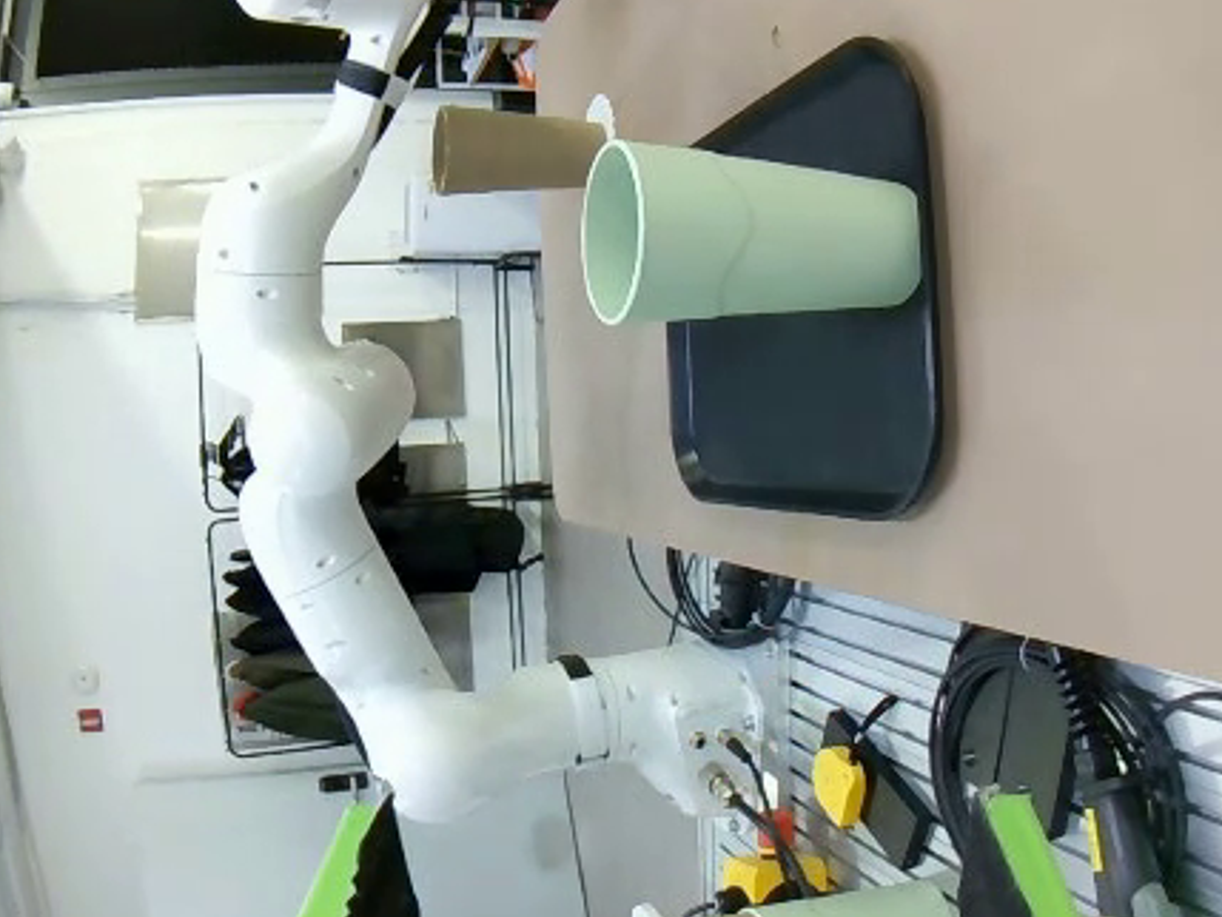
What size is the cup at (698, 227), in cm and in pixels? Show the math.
Actual size ≈ 17.0 cm
Endpoints: (581, 233), (917, 217)
Size in pixels = √((917 − 581)² + (233 − 217)²) = 336 px
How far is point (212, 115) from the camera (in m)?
3.71
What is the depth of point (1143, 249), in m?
0.36
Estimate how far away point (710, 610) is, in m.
1.08
